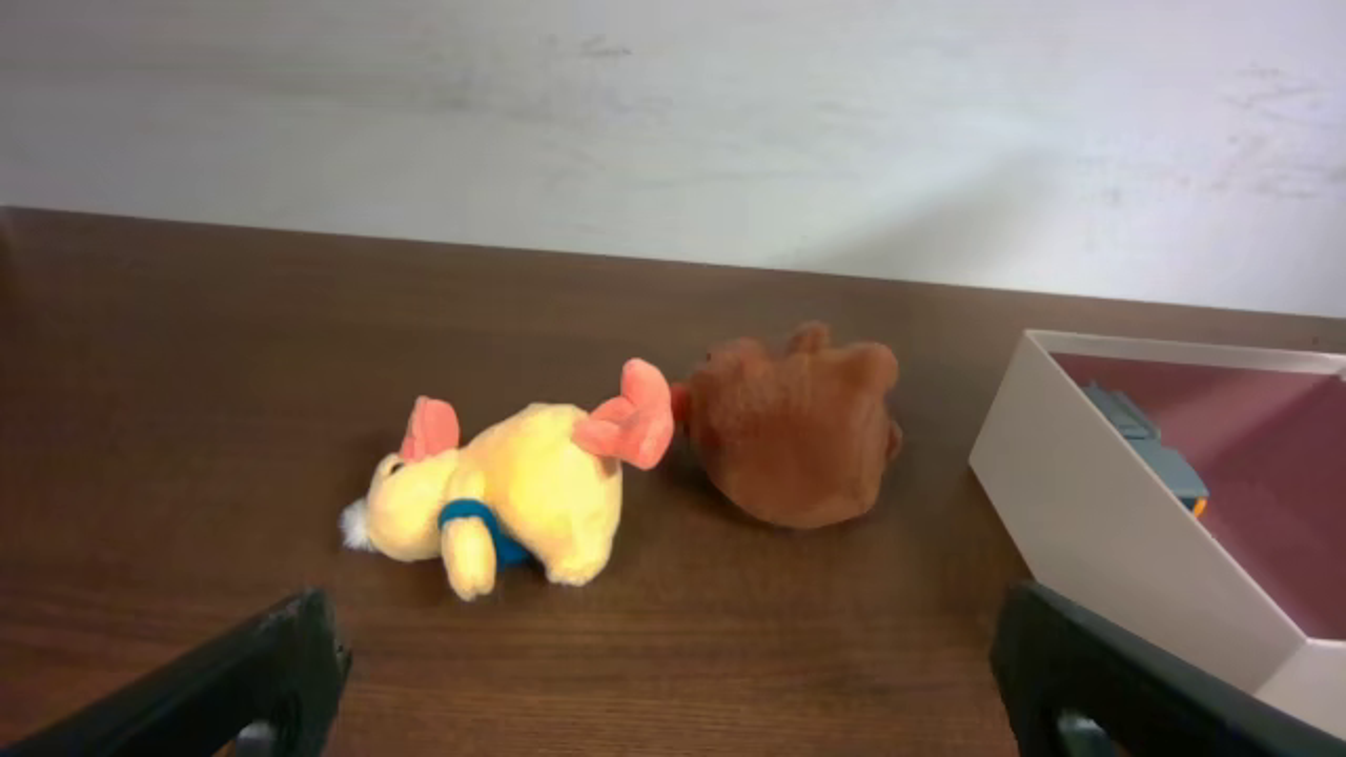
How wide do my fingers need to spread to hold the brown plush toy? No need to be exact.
About 10 cm.
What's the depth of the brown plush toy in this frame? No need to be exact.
About 33 cm.
